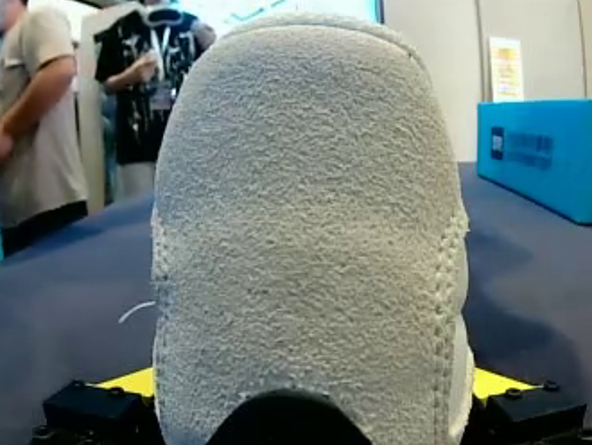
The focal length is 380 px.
Which of the spot at [126, 151] and the spot at [565, 61] is the camera farther from?
Answer: spot at [565, 61]
Between the spot at [334, 126] and the spot at [128, 128], which is nearer the lens?
Answer: spot at [334, 126]
Out of the spot at [551, 133] and the spot at [463, 79], which one is the farther away?
Answer: spot at [463, 79]
Report the point-to-point distance between the spot at [565, 61] and the spot at [128, 128]. (in feet) Just the number.
Answer: 8
Is the spot at [442, 418] less than 0.4 feet out from the lens? True or false?
Answer: true
